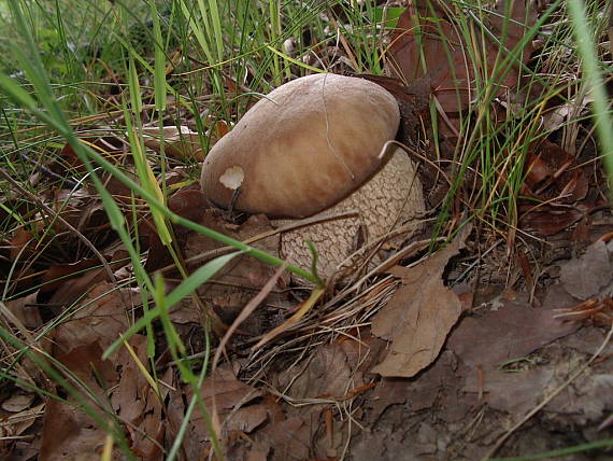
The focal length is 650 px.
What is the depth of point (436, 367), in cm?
27.3
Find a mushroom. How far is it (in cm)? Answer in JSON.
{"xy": [317, 166], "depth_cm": 30.1}
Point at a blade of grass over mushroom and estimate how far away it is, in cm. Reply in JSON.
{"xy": [174, 297], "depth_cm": 22.3}
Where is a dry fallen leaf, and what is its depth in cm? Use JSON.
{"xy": [418, 315], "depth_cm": 29.1}
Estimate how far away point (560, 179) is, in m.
0.320
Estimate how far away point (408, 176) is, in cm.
34.0
